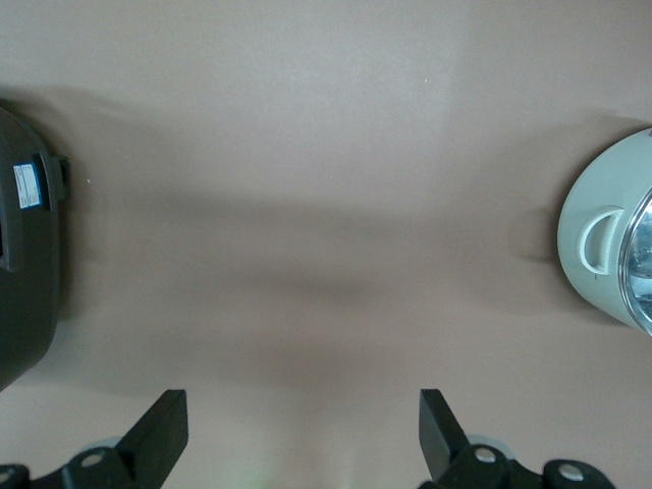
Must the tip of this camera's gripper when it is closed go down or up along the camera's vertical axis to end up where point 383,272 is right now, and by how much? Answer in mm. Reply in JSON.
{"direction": "up", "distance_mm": 30}

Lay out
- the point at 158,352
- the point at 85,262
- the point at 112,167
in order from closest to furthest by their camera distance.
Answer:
the point at 112,167 → the point at 85,262 → the point at 158,352

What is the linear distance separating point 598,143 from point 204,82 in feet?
1.628

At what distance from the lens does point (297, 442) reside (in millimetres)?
616

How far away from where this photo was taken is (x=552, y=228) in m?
0.525

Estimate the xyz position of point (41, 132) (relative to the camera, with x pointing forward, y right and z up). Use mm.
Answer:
(484, -356, 143)

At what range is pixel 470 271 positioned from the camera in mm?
542

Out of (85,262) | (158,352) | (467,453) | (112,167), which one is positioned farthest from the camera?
(158,352)

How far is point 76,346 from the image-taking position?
1.853ft

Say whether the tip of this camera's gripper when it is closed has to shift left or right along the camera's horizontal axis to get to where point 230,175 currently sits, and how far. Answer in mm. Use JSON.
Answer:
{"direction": "left", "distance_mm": 115}

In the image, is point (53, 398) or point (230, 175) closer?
point (230, 175)

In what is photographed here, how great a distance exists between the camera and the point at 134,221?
1.692ft

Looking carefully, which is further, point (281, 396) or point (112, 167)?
point (281, 396)

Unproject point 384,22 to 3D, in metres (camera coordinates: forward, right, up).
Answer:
(0.456, 0.064, 0.263)

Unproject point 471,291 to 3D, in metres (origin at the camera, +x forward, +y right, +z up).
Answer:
(0.550, 0.198, -0.060)

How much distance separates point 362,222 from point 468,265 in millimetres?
158

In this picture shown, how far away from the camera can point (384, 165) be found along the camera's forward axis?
0.500 m

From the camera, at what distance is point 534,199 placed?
515 mm

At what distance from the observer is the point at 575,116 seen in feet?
1.599

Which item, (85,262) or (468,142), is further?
(85,262)

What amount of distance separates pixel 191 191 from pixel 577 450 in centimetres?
70.9

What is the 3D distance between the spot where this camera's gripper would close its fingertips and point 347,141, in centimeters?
38.3

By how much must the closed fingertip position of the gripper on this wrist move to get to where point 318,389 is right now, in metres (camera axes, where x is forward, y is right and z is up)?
(0.425, -0.006, -0.148)

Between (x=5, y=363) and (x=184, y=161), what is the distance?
0.297m

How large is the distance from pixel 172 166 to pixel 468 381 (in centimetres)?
51.5

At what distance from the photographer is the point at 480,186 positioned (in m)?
0.510

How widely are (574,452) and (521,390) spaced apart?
0.506 feet
